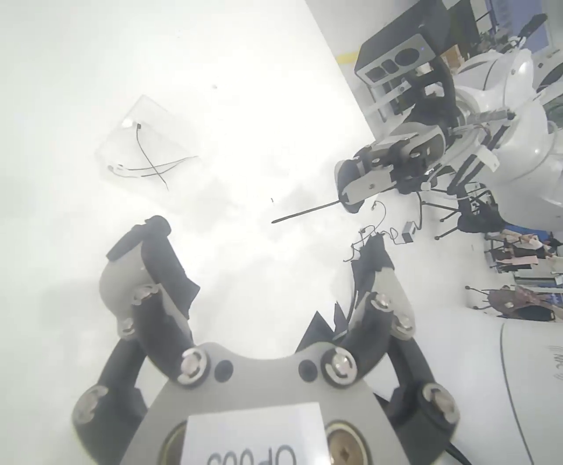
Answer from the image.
depth at point (490,395) (inches) = 8.9
point (151,127)/point (426,300) farther from lens = point (426,300)
point (151,127) / point (450,62) distance (inches) = 95.5
distance from camera to point (382,161) (inches) = 8.0
deeper of point (338,22) and point (450,62) = point (338,22)
point (464,156) ↔ point (382,161) distance (inches) = 4.3
point (464,156) z-depth (inches) = 8.8
straight-line distance point (338,22) to point (426,300) (inches) = 130.2
